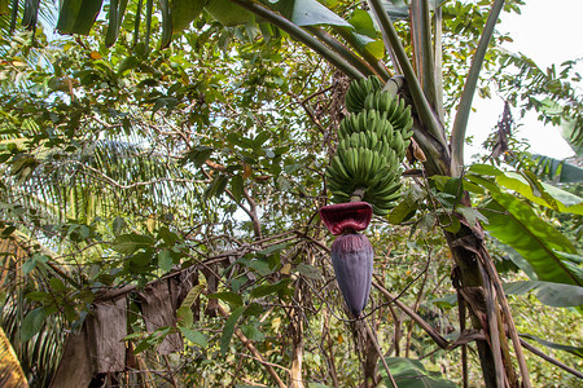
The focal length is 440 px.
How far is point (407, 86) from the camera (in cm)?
195.1
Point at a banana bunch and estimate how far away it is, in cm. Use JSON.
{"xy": [371, 146], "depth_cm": 141.5}
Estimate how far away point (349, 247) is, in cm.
126.2
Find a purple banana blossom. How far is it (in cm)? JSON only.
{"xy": [351, 251], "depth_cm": 125.5}
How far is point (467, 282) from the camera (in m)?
1.95
